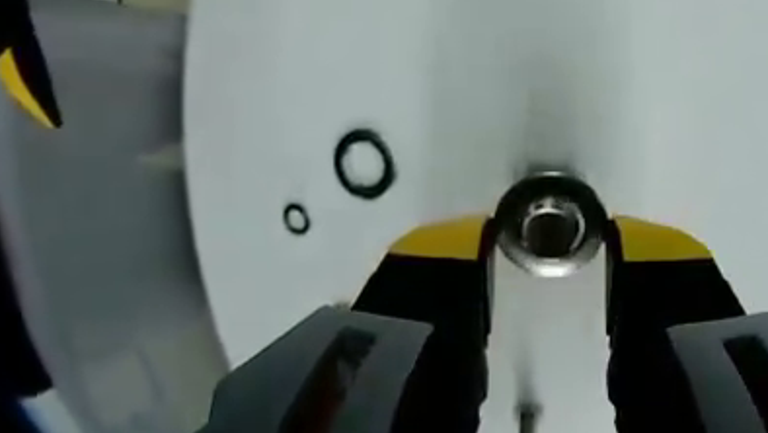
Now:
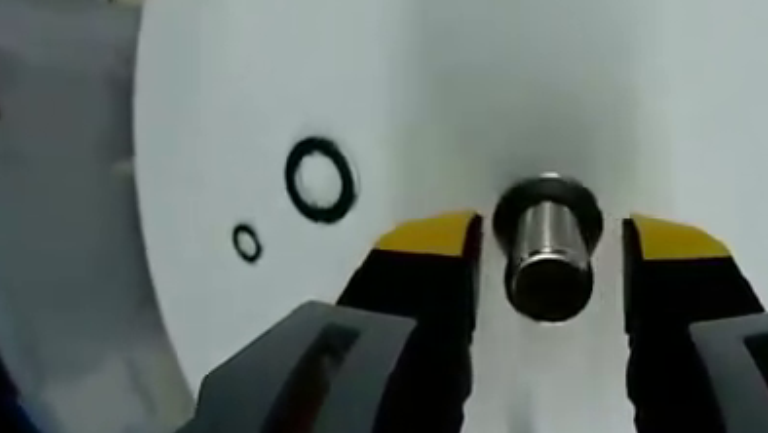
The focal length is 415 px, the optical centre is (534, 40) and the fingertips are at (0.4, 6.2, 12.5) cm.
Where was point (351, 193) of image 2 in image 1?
[392, 174]
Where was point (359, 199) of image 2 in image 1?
[398, 179]
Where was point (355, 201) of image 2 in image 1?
[395, 180]
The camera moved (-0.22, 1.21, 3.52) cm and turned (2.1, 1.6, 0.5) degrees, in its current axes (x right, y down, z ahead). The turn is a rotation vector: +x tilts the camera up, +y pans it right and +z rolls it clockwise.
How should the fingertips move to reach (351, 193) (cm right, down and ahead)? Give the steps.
Same point in image 1: (392, 174)
Lens distortion: too large to triangulate
Depth ~ 14.0 cm
Right of the camera ~ -7.0 cm
Down from the camera ~ 5.9 cm
From the fingertips = (right, down, depth) - fingertips = (-7.0, 5.9, 14.0) - (0.4, 6.2, 12.5) = (-7.4, -0.3, 1.5) cm
Would closing now pinch that exact spot? no
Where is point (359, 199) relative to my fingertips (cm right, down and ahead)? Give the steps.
Same point in image 1: (398, 179)
Lens distortion: too large to triangulate
Depth ~ 14.0 cm
Right of the camera ~ -6.7 cm
Down from the camera ~ 6.1 cm
From the fingertips = (right, down, depth) - fingertips = (-6.7, 6.1, 14.0) - (0.4, 6.2, 12.5) = (-7.1, -0.1, 1.5) cm
Would closing now pinch that exact spot? no
